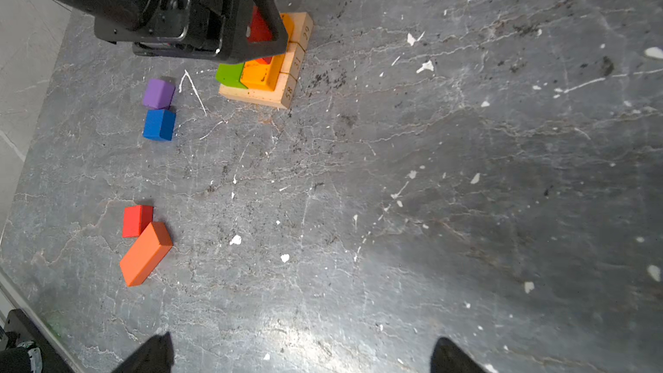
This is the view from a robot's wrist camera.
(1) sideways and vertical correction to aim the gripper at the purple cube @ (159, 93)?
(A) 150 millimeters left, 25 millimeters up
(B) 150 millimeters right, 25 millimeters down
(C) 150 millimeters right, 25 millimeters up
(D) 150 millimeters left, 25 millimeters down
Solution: (A)
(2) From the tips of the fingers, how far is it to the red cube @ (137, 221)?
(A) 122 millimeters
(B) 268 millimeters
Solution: (B)
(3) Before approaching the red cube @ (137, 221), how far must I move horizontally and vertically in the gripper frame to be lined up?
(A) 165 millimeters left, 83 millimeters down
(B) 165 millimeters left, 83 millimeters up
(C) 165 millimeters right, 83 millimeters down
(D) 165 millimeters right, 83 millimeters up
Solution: (A)
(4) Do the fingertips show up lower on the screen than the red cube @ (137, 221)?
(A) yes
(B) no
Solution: (A)
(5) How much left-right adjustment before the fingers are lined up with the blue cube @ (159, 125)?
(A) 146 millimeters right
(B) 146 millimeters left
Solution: (B)
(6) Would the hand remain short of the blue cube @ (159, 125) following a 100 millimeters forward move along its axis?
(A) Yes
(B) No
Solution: (A)
